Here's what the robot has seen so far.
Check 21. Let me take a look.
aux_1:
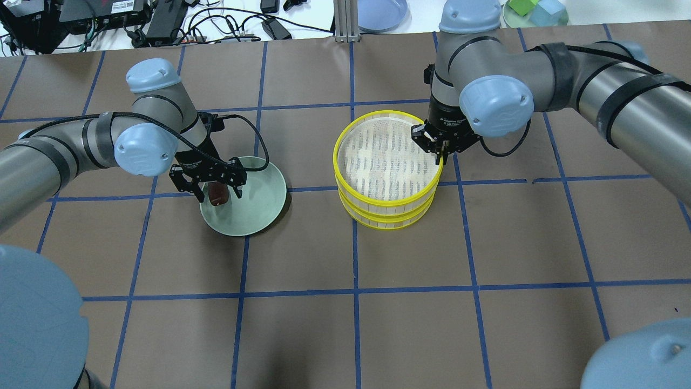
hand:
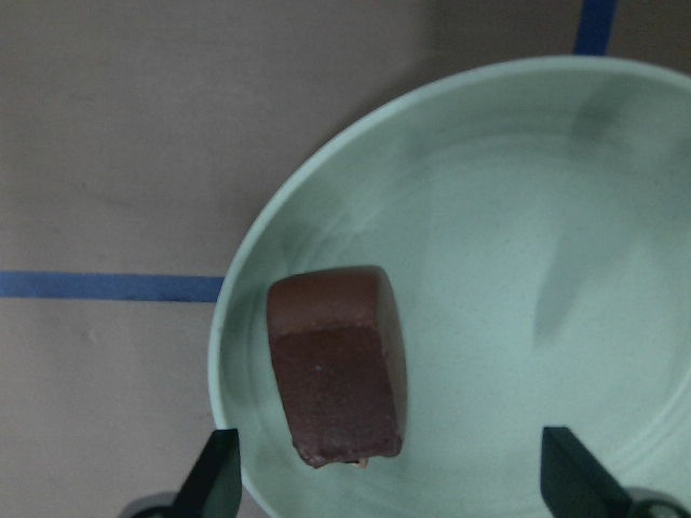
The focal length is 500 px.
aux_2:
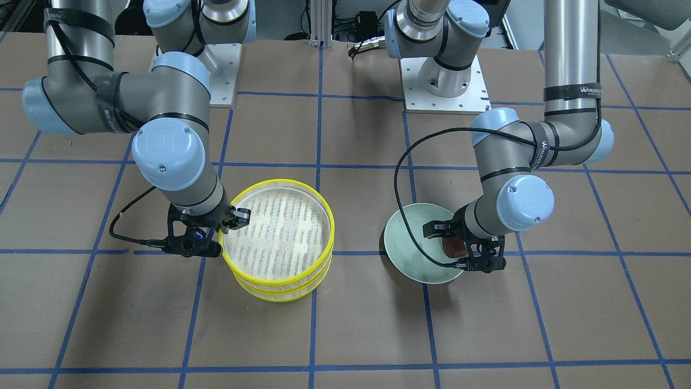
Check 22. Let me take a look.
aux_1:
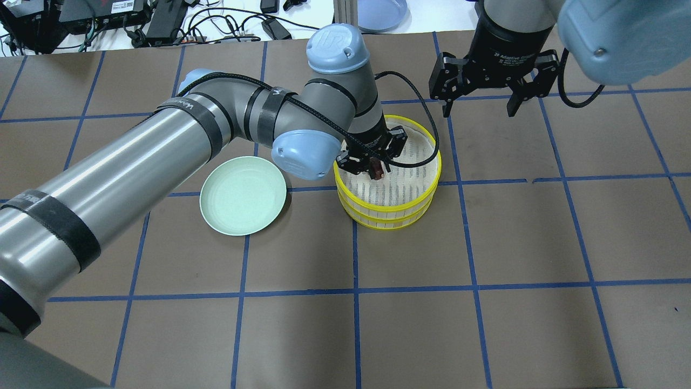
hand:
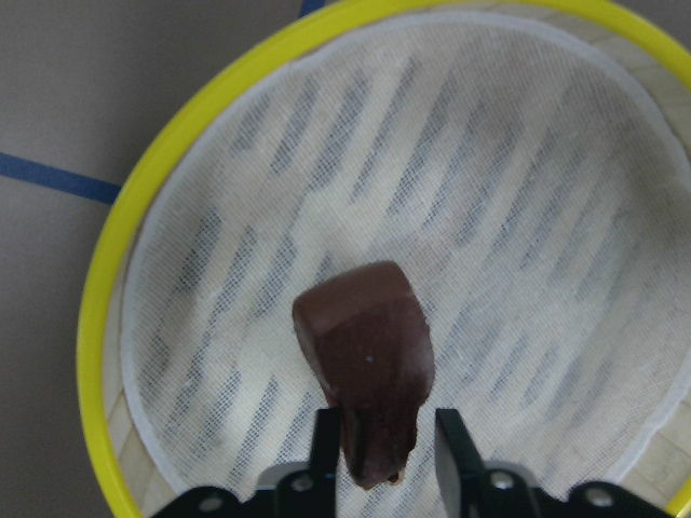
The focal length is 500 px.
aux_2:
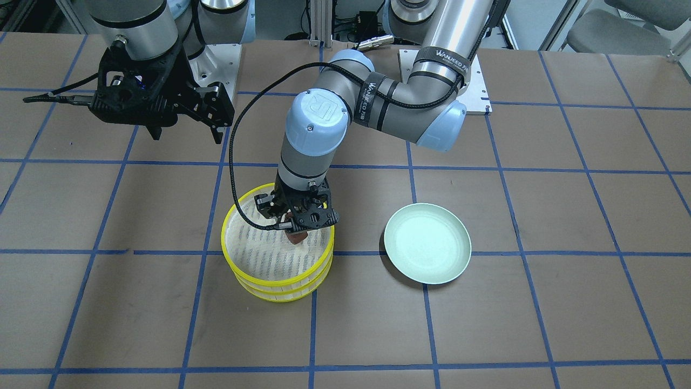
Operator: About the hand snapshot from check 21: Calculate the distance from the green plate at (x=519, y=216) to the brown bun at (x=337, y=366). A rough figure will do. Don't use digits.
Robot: Eight centimetres
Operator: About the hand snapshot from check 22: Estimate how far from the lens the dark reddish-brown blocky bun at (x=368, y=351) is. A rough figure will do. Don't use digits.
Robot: Thirteen centimetres
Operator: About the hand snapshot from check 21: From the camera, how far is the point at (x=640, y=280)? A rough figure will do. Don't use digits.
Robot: Seventeen centimetres
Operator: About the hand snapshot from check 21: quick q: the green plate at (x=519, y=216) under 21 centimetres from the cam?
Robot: Yes
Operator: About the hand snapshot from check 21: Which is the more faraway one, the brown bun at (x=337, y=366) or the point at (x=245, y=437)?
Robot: The point at (x=245, y=437)
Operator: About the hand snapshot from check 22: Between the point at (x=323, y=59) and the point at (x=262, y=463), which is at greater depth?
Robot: The point at (x=262, y=463)
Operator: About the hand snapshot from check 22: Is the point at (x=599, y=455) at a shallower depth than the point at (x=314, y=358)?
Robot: No
